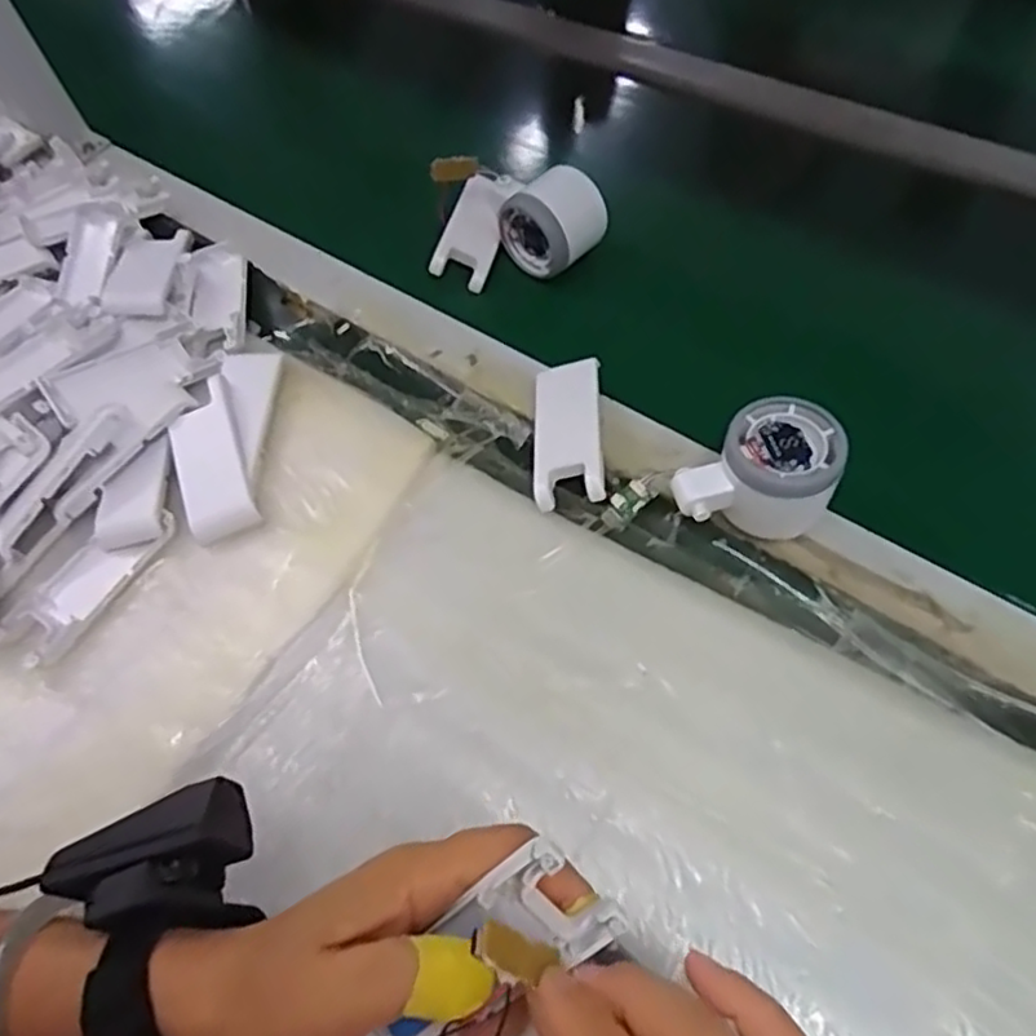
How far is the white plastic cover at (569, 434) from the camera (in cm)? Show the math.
Opposite edges: (545, 370), (552, 511)
True size ≈ 8.3 cm
Size in pixels = √((552 − 545)² + (511 − 370)²) = 141 px
Focal length ≈ 780 px
Distance from the camera = focal length × true size ÷ size in pixels = 780 × 8.3 ÷ 141 = 45.9 cm
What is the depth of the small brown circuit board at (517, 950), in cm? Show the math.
Opposite edges: (478, 929), (561, 966)
True size ≈ 2.8 cm
Size in pixels = √((561 − 478)² + (966 − 929)²) = 91 px
Distance from the camera = focal length × true size ÷ size in pixels = 780 × 2.8 ÷ 91 = 24.0 cm
